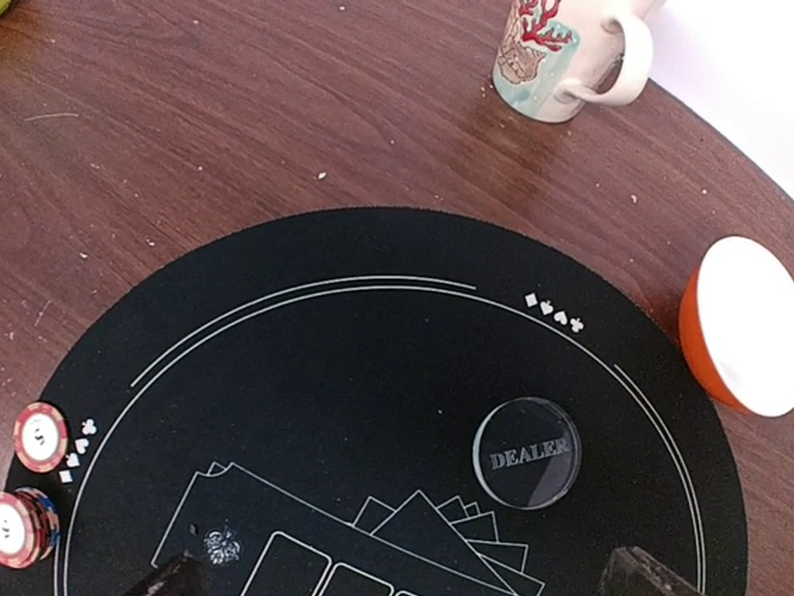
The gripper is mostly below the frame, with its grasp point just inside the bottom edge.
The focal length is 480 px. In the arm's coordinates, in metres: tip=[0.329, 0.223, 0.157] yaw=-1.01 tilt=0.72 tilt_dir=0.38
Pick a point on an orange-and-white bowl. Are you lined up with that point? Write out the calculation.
Orange-and-white bowl: pixel (745, 326)
Spot straight below the gripper: (363, 522)
Gap right in the picture ≈ 0.254 m
Gap up in the picture ≈ 0.102 m
Picture right, in the arm's axes = (cos(yaw), sin(yaw)) = (cos(-1.01), sin(-1.01)) = (0.532, -0.847)
Picture up, in the arm's axes = (-sin(yaw), cos(yaw)) = (0.847, 0.532)
Move = gap right × picture right + gap up × picture up = 0.254 × (0.532, -0.847) + 0.102 × (0.847, 0.532) = (0.222, -0.161) m
Goal = tip + move = (0.329, 0.223) + (0.222, -0.161) = (0.551, 0.062) m
Length of the move = √(0.222² + (-0.161)²) = 0.274 m
Lined up (within 0.02 m)? 0.274 ≥ 0.02, so no
